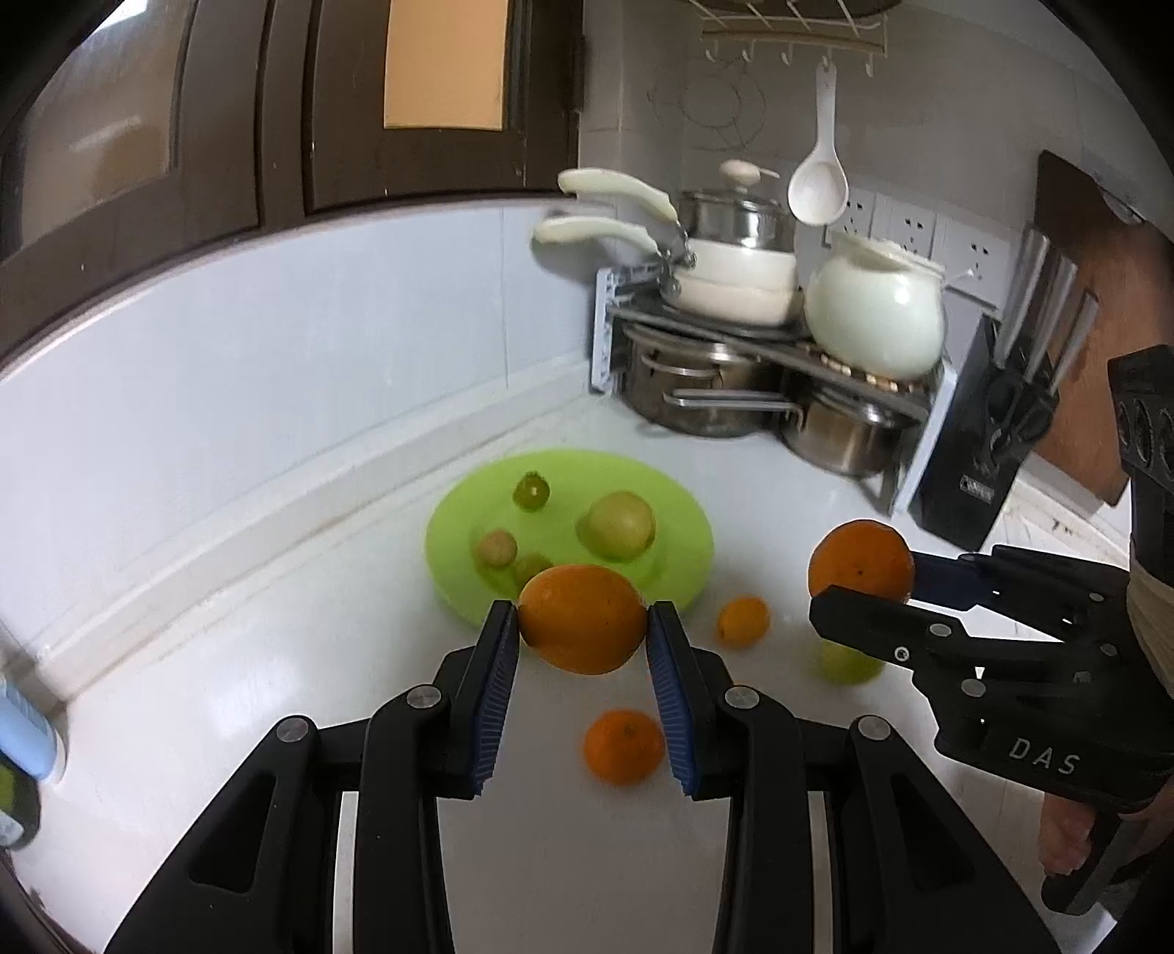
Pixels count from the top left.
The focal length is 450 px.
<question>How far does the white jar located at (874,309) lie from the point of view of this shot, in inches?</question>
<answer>12.4 in</answer>
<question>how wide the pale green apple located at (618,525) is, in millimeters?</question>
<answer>55 mm</answer>
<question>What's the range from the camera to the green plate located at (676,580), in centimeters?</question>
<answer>31.2 cm</answer>
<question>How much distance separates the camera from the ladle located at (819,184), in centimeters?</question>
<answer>35.5 cm</answer>
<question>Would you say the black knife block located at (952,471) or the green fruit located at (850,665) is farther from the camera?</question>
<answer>the black knife block</answer>
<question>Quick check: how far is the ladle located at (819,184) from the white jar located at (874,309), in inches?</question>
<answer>7.2 in</answer>
